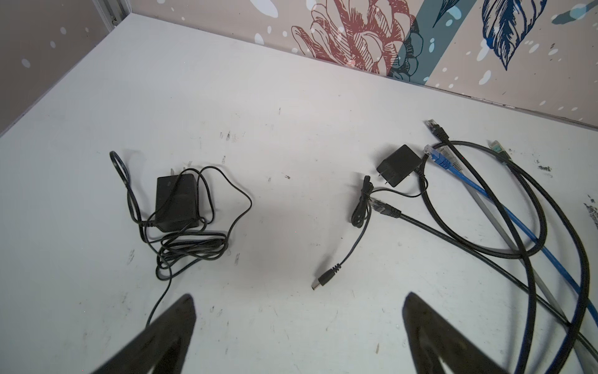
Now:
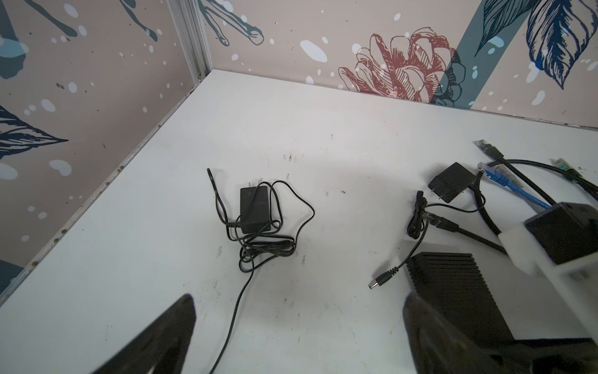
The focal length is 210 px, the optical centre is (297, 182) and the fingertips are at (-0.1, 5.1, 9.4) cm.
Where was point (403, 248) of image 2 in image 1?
[346, 238]
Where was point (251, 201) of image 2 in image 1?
[170, 194]
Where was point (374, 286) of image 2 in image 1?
[317, 287]
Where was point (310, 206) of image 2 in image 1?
[246, 195]
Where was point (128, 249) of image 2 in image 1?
out of view
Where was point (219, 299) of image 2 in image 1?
[128, 316]
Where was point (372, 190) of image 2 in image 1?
[320, 174]
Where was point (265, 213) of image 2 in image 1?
[188, 208]
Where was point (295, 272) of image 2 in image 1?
[225, 274]
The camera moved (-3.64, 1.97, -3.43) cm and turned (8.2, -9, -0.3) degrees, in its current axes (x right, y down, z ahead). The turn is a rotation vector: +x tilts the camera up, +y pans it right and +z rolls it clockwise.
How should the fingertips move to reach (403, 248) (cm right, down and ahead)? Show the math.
In image 1: (346, 238)
Lens distortion: small
Without the rotation = (346, 238) rotated by (-8.2, 9, 0.3) degrees = (386, 276)
Parallax in y = 276 − 248 = 28 px
Pixels from centre = 276 − 182 = 94 px
Depth = (focal length × move down − pixels from centre × move ahead) ÷ parallax = (210 × 1.97 − 94 × (-3.43)) ÷ 28 = (413.7 − (-322.42)) ÷ 28 = 736.12 ÷ 28 = 26.3 cm
Right of the camera ≈ 13.3 cm
Down from the camera ≈ 7.7 cm
Offset = (right, down, depth) − fingertips = (13.3, 7.7, 26.3) − (-0.1, 5.1, 9.4) = (13.4, 2.6, 16.9) cm
Would closing now pinch that exact spot? no
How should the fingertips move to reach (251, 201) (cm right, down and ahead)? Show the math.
In image 1: (170, 194)
Lens distortion: small
Without the rotation = (170, 194) rotated by (-8.2, 9, 0.3) degrees = (210, 222)
Parallax in x = 210 − 251 = -41 px
Pixels from centre = 210 − 297 = -87 px
Depth = (focal length × move right − pixels from centre × move ahead) ÷ parallax = (210 × (-3.64) − (-87) × (-3.43)) ÷ (-41) = (-764.4 − 298.41) ÷ (-41) = -1062.81 ÷ (-41) = 25.9 cm
Right of the camera = (x − centre x) × depth ÷ focal length = (251 − 297) × 25.9 ÷ 210 = -5.7 cm
Down from the camera = (y − centre y) × depth ÷ focal length = (201 − 182) × 25.9 ÷ 210 = 2.3 cm
Offset = (right, down, depth) − fingertips = (-5.7, 2.3, 25.9) − (-0.1, 5.1, 9.4) = (-5.6, -2.8, 16.5) cm
Would closing now pinch that exact spot? no
